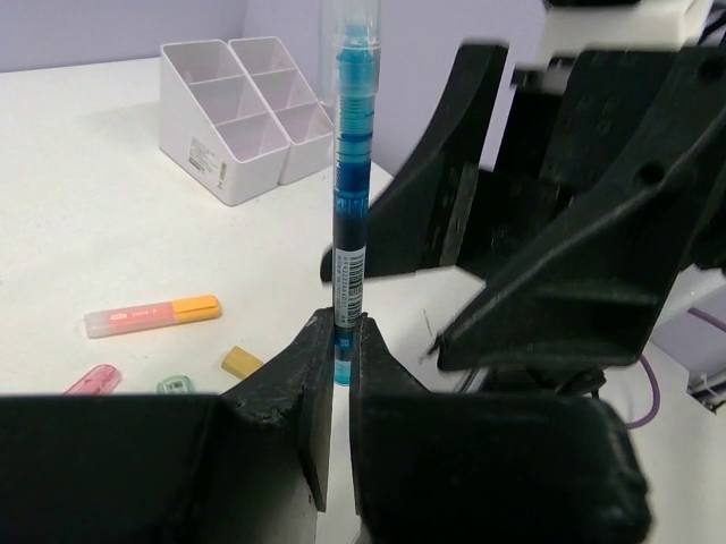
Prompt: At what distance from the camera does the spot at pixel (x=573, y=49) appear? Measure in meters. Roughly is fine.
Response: 0.18 m.

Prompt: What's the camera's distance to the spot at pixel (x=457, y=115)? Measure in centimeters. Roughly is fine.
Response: 18 cm.

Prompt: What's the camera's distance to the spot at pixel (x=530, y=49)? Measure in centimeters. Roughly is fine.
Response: 60 cm.

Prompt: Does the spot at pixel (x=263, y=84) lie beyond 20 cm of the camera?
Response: Yes.

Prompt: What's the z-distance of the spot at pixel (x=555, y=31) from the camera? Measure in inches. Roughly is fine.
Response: 7 in.

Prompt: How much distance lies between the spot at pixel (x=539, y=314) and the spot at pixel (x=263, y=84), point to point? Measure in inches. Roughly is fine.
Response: 23 in.

